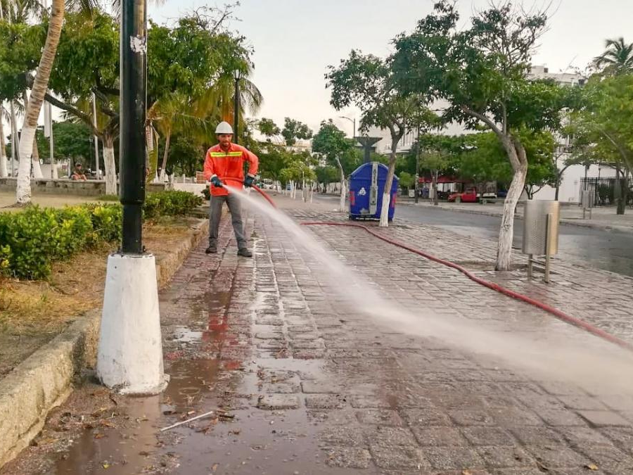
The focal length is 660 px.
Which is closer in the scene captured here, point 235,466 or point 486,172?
point 235,466

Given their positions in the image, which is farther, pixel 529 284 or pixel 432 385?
pixel 529 284

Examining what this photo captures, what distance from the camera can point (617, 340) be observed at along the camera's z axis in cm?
554

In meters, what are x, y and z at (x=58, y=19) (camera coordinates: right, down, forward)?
(-5.38, -4.54, 14.06)

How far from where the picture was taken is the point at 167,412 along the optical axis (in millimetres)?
3683

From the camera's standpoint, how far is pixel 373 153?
67184 millimetres

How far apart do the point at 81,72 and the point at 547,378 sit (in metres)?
16.5

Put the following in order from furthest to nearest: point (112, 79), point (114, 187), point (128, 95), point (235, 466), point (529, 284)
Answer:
point (114, 187) → point (112, 79) → point (529, 284) → point (128, 95) → point (235, 466)

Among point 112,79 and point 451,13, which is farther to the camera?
point 112,79

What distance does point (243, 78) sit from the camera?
31232mm

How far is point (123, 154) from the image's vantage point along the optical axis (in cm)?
408

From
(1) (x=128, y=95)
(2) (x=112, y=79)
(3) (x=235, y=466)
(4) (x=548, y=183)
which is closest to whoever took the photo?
(3) (x=235, y=466)

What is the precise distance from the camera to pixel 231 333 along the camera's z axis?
5.58 metres

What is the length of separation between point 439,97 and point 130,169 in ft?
23.6

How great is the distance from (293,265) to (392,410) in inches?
251

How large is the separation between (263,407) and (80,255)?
452cm

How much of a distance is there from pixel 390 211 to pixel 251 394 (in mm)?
18111

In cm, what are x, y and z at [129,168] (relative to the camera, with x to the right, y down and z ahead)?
(-113, -42, 408)

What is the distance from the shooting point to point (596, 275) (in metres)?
10.1

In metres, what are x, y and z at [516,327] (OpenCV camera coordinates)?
(1.87, 0.84, 6.11)

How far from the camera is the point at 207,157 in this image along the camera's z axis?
33.9 ft

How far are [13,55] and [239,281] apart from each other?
14314 millimetres

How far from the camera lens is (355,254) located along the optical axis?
11.9m
